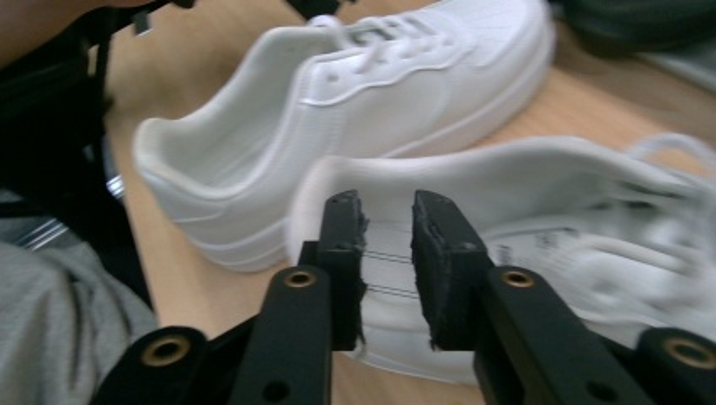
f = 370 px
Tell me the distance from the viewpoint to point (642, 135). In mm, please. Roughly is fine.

230

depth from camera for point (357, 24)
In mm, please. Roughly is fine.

211

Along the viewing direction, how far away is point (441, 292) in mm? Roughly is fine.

78

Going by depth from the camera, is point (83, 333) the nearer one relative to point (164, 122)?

No.

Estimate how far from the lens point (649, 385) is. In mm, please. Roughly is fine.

56

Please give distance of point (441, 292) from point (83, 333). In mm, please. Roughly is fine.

269

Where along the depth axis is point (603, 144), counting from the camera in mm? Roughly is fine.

233

